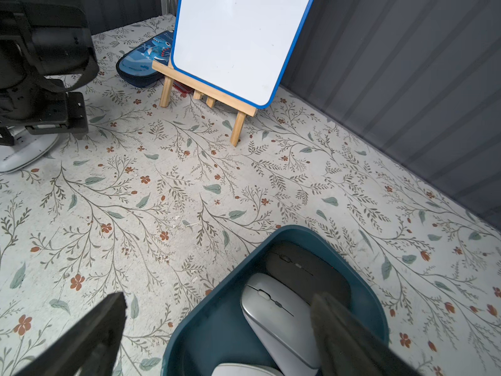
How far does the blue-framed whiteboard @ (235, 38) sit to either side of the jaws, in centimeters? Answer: right 2 centimeters
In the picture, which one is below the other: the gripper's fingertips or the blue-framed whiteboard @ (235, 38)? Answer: the gripper's fingertips
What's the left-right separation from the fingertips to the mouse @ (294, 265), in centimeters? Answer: right 10 centimeters
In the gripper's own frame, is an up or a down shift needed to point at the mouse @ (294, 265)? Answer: down
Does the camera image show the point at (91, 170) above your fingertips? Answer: yes
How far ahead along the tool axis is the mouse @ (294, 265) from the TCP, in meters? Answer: 0.15 meters
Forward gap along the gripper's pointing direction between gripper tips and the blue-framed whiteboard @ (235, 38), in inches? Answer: 14 inches
